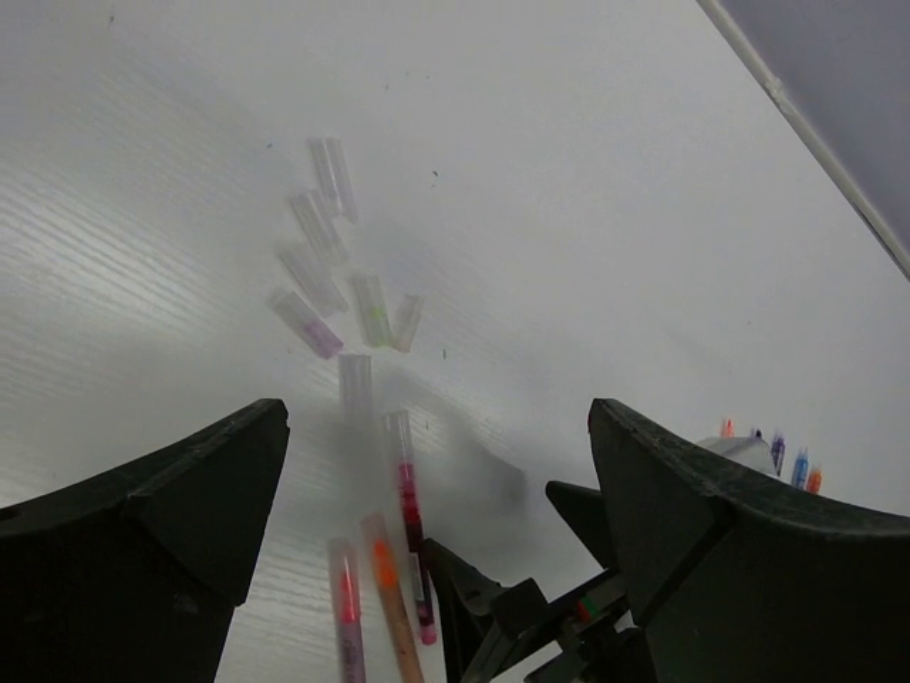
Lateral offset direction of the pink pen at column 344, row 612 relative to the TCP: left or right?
left
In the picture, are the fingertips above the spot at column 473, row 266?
no
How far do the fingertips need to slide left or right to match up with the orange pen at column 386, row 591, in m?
left 0.036 meters
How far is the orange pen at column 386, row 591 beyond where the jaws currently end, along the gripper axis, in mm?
approximately 10 millimeters
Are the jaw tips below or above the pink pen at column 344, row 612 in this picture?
above
